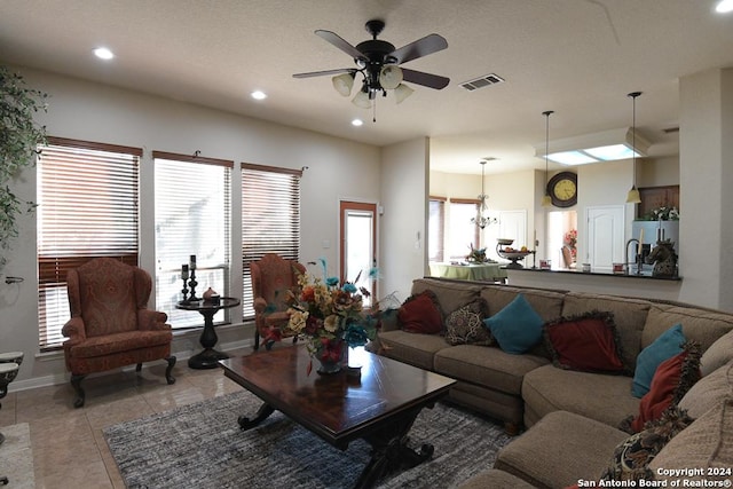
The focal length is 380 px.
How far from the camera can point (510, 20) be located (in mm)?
2783

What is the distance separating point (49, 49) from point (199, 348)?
10.9 feet

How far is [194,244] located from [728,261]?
18.1ft

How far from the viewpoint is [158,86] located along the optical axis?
4043 mm

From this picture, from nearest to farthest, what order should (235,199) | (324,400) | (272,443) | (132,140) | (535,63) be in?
(324,400)
(272,443)
(535,63)
(132,140)
(235,199)

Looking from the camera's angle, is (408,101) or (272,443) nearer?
(272,443)

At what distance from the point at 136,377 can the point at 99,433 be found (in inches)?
48.4

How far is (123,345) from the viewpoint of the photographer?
3357 mm

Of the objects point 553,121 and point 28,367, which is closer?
point 28,367

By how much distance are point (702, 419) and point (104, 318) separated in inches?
173

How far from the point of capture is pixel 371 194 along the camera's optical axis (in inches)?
258

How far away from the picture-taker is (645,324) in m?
2.53

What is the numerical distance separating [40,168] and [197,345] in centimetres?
243

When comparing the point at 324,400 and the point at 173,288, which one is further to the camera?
the point at 173,288

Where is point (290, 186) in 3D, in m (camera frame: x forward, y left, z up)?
(5.51, 1.11, 0.85)

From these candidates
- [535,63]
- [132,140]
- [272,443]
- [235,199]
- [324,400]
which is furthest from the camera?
[235,199]

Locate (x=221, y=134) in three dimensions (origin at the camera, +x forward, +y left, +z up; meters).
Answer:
(4.82, 1.85, 1.40)

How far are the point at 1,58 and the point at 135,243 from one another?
1.99 meters

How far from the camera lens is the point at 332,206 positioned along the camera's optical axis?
5973 mm

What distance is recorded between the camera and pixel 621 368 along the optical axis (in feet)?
8.13

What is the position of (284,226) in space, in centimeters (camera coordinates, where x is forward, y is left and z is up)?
(545, 118, 26)

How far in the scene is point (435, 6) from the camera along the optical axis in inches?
104

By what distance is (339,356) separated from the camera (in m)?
2.38
